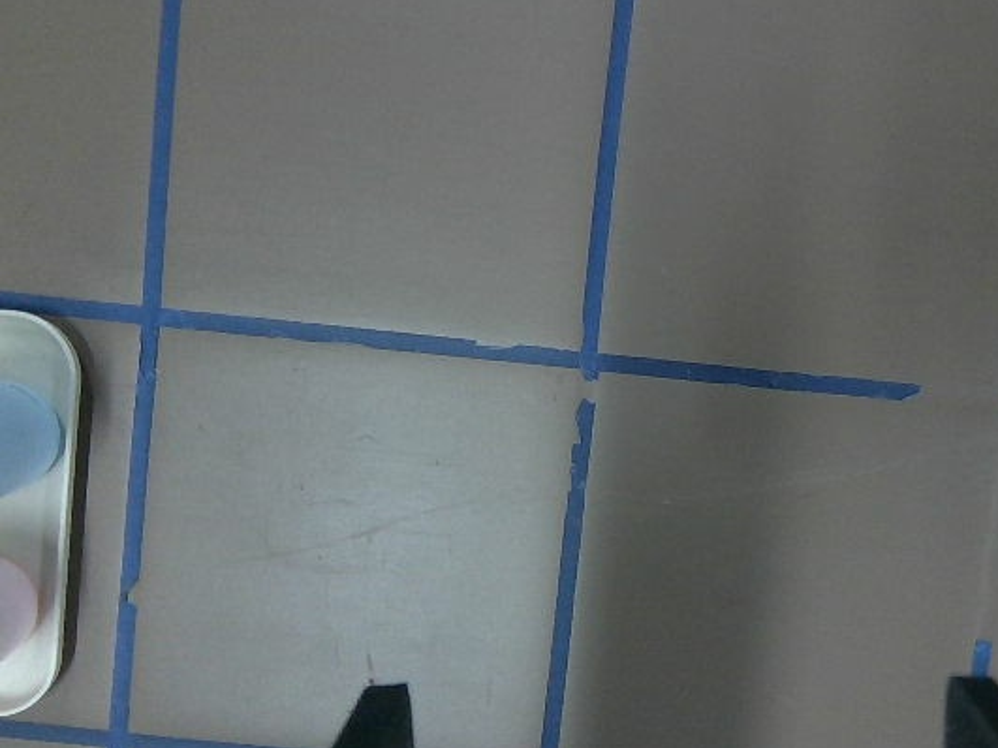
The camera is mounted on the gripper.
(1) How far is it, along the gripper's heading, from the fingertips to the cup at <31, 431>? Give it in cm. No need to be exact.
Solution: 29 cm
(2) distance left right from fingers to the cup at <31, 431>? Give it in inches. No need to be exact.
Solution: 12 in to the left
